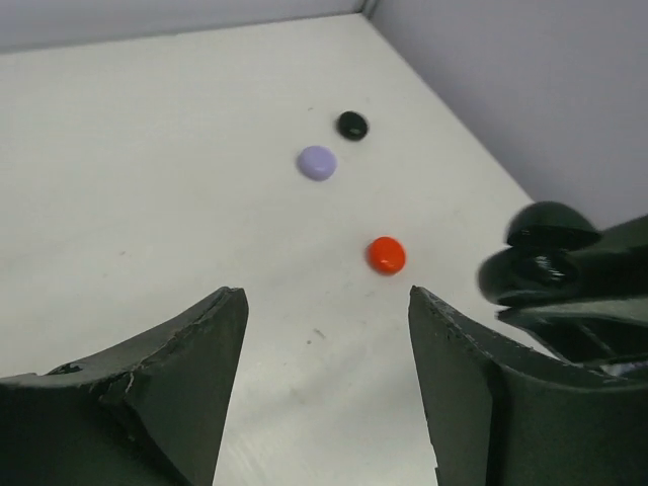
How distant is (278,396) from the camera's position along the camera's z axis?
381 millimetres

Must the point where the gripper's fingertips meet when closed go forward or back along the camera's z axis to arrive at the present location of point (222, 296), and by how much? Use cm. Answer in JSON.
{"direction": "back", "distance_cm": 2.1}

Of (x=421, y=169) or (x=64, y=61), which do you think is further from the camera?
(x=421, y=169)

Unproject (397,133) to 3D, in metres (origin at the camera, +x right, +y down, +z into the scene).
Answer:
(0.118, -0.183, 0.639)

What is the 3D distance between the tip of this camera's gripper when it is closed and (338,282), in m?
0.32

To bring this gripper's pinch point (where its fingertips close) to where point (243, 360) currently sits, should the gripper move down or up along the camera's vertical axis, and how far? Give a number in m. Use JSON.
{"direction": "down", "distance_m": 0.092}

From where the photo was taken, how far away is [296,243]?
469mm

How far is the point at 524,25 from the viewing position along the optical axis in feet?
2.05

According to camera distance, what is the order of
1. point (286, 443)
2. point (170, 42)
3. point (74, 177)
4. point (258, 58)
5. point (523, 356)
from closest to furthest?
1. point (523, 356)
2. point (286, 443)
3. point (74, 177)
4. point (170, 42)
5. point (258, 58)

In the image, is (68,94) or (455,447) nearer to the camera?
(455,447)

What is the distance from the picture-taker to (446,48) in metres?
0.73

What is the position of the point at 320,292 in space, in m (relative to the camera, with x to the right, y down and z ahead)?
(-0.005, 0.051, 0.450)

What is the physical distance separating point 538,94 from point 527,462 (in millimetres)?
728

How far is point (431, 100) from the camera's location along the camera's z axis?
2.366ft

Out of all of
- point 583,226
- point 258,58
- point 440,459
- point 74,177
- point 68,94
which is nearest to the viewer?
point 440,459

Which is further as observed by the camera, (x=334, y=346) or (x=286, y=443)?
(x=334, y=346)

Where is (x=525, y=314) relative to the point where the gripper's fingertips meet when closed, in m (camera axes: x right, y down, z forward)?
(0.093, 0.013, 0.032)

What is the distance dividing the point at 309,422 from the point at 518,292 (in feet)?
0.91

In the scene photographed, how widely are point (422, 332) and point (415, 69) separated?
2.552 ft

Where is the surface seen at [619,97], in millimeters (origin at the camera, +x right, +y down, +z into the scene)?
(433, -219, 576)

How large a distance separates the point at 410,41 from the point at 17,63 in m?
0.64

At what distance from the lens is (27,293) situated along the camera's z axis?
1.133 feet

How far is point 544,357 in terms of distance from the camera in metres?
0.08

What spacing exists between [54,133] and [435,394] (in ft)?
1.59

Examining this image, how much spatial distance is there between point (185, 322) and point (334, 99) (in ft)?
1.90

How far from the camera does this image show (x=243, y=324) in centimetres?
14.9

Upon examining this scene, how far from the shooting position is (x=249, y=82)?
574 millimetres
